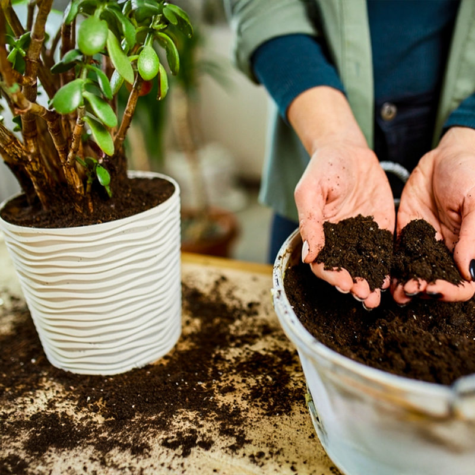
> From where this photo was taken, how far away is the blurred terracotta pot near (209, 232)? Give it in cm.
152.8 centimeters
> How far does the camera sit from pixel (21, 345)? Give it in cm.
78.9 centimeters
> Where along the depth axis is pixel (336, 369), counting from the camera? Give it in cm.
53.2 centimeters
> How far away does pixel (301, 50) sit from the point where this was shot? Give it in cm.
83.6 centimeters
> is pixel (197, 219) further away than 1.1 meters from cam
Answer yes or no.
Yes
